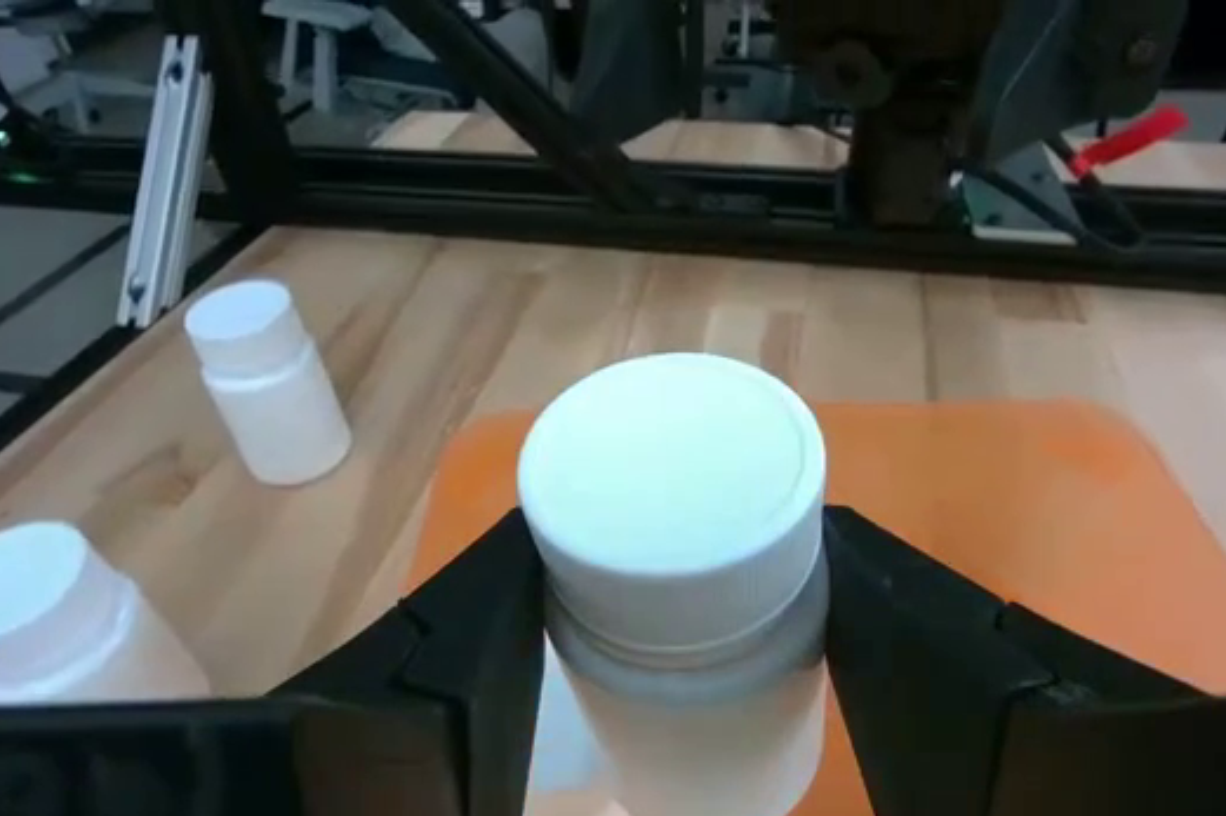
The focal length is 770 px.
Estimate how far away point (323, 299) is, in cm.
39.4
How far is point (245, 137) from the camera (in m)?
0.425
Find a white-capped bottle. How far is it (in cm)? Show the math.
Location: (264, 375)
Opposite edges: (223, 288), (315, 477)
Apparent span = sqrt((315 - 223)^2 + (477 - 288)^2) = 210 px
Real span ≈ 7.6 cm
Depth = focal length * real span / apparent span = 770 * 7.6 / 210 = 27.9 cm
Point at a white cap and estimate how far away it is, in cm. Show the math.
Location: (671, 462)
Opposite edges: (630, 361), (736, 643)
Apparent span = sqrt((736 - 630)^2 + (643 - 361)^2) = 301 px
Real span ≈ 4.2 cm
Depth = focal length * real span / apparent span = 770 * 4.2 / 301 = 10.7 cm
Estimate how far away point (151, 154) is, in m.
0.390
